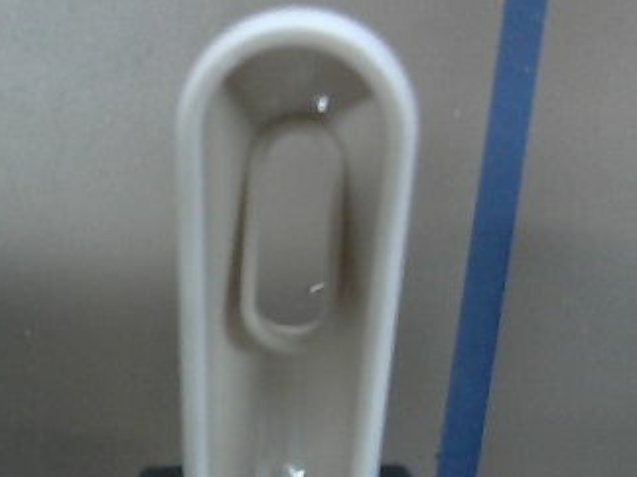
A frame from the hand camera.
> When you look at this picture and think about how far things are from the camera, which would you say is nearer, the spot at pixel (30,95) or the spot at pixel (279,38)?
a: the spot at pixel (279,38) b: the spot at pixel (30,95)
a
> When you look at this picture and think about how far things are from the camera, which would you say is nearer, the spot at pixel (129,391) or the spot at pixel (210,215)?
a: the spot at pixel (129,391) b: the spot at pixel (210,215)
b
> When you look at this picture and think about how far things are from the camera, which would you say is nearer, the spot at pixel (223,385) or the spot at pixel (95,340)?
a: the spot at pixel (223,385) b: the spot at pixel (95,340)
a
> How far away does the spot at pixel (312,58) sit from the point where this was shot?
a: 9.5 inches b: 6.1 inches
b
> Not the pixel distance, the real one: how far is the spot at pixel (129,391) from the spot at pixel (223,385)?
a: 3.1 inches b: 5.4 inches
a
